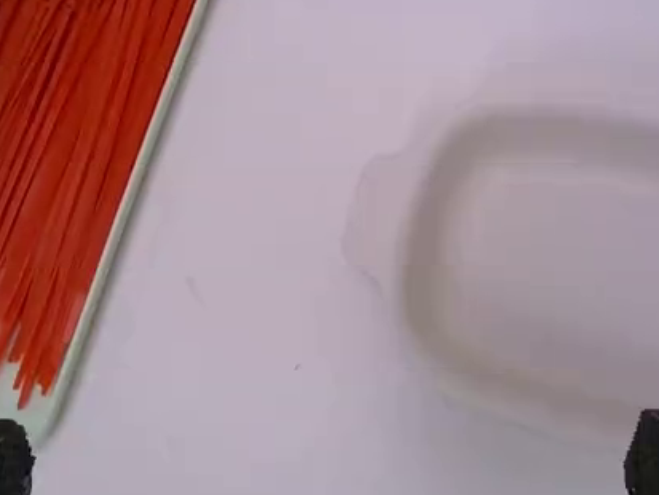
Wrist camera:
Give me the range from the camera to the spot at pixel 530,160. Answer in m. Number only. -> 0.315
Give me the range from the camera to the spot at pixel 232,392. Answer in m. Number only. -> 0.332
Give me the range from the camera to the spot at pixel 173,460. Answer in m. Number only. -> 0.331
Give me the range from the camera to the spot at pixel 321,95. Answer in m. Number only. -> 0.355
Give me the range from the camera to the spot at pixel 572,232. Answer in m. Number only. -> 0.307
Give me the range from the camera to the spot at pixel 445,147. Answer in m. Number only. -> 0.293
